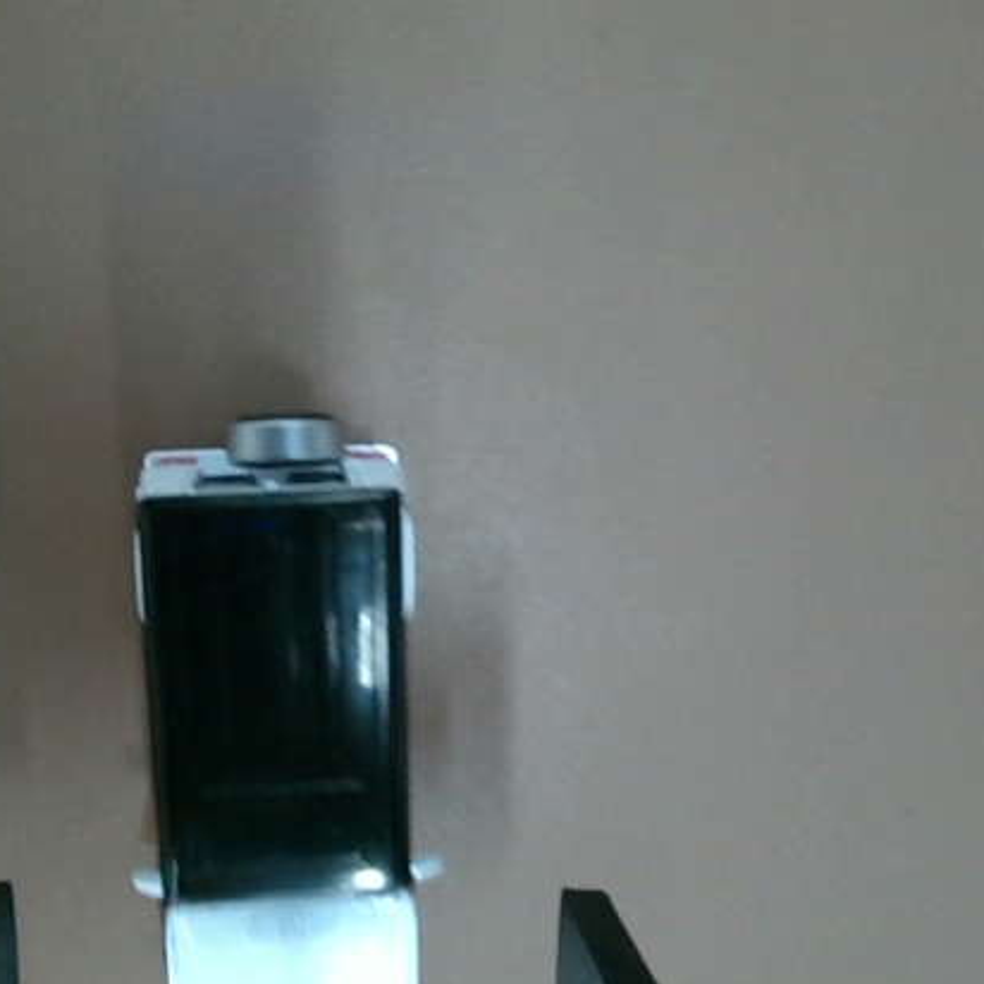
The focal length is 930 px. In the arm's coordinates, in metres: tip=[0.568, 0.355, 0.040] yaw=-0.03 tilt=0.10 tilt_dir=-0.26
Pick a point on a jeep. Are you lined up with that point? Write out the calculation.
Jeep: pixel (285, 765)
Where the gripper would land: (296, 911)
Gap right in the image ≈ -0.001 m
Gap up in the image ≈ 0.028 m
Image right, in the arm's axes = (cos(yaw), sin(yaw)) = (cos(-0.03), sin(-0.03)) = (1.000, -0.030)
Image up, in the arm's axes = (-sin(yaw), cos(yaw)) = (0.030, 1.000)
Move = gap right × image right + gap up × image up = -0.001 × (1.000, -0.030) + 0.028 × (0.030, 1.000) = (0.000, 0.028) m
Target = tip + move = (0.568, 0.355) + (0.000, 0.028) = (0.568, 0.383) m
Length of the move = √(0.000² + 0.028²) = 0.028 m
Lined up (within 0.02 m)? 0.028 ≥ 0.02, so no
